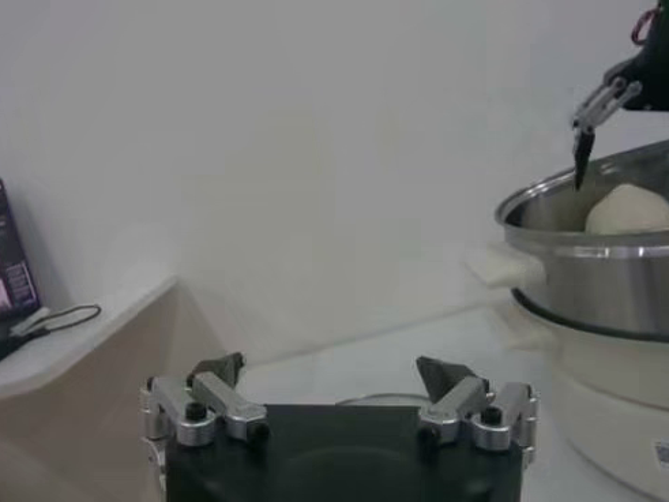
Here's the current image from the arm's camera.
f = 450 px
1. The steamer seen at [639, 329] is how far from the camera?
a) 0.495 m b) 0.296 m c) 0.177 m
b)
2. Which is nearer to the camera, would you say: point [470, 67] or point [115, 254]?
a) point [470, 67] b) point [115, 254]
a)
3. Please give distance of point [126, 283] from the steamer seen at [639, 329].
a) 0.764 m b) 0.510 m
a)
4. Quick check: how far is point [470, 67] from point [165, 29]?
a) 0.122 m b) 0.241 m c) 0.062 m d) 0.475 m
d)
5. Which would the camera see as farther away: point [597, 253] or point [183, 44]?
a) point [183, 44] b) point [597, 253]
a)
